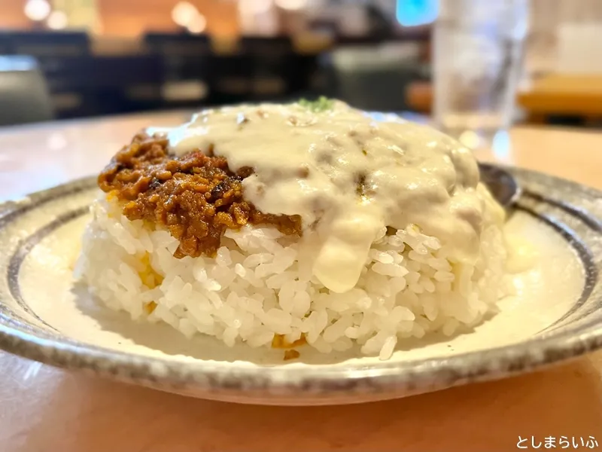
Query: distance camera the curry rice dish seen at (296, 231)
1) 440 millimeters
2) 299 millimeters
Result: 2)
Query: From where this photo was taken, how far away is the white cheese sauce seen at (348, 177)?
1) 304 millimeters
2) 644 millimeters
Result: 1)
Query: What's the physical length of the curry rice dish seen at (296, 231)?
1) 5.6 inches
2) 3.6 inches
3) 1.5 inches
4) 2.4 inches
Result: 1)
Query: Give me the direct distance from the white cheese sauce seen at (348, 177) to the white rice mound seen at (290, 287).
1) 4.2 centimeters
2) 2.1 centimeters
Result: 1)
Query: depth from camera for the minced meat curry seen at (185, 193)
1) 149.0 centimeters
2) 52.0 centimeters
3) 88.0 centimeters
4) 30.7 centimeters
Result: 4)
